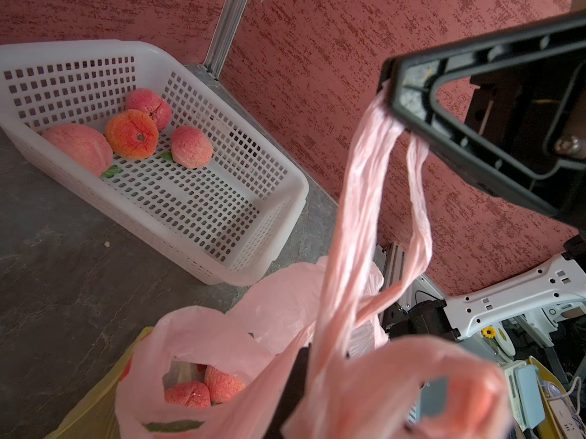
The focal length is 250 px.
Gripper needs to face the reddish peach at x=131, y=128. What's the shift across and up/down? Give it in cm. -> left 27.0 centimetres, then up 3.6 centimetres
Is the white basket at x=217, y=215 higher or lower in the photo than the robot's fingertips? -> higher
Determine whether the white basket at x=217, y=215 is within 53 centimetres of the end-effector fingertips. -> yes
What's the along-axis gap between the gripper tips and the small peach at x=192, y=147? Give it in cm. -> 34.7 centimetres
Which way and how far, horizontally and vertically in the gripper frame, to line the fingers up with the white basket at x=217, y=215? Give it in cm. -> left 18.4 centimetres, then down 10.2 centimetres
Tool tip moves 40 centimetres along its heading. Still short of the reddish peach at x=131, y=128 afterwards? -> no
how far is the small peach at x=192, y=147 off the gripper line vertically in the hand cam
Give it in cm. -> up 0.2 centimetres
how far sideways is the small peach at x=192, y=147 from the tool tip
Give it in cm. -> left 21.3 centimetres
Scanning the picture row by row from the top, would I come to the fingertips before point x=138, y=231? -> no
